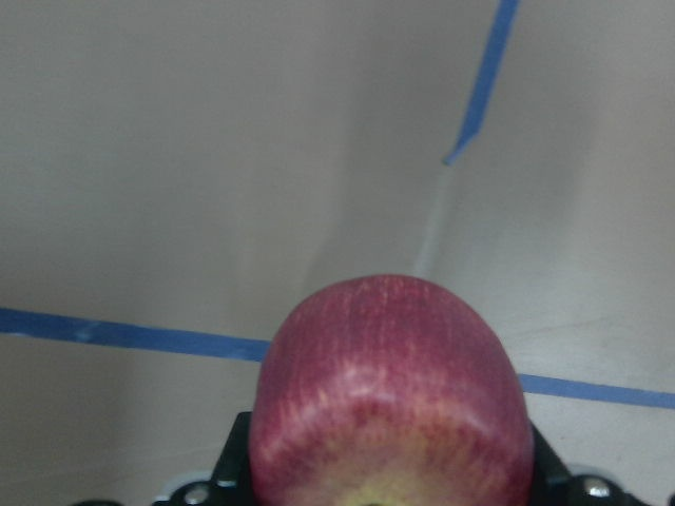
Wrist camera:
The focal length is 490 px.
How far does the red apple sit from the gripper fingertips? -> 5.1 cm
